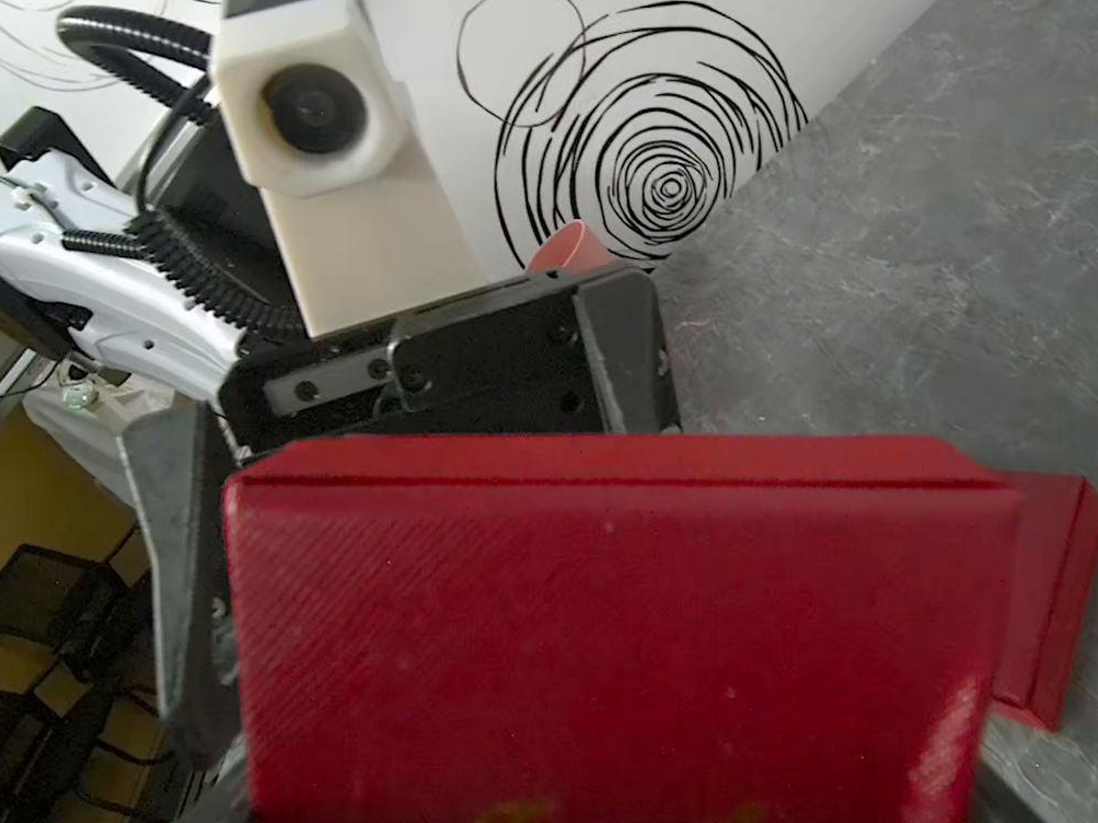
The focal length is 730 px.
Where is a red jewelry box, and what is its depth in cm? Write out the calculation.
Location: (620, 673)
Edges: (245, 731), (978, 731)
Span in the image = 978 - 245 = 733 px
Physical span: about 7.5 cm
Distance = focal length * physical span / span in the image = 730 * 7.5 / 733 = 7.5 cm
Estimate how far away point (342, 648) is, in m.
0.07
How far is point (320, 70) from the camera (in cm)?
15.3
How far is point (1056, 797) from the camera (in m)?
0.25
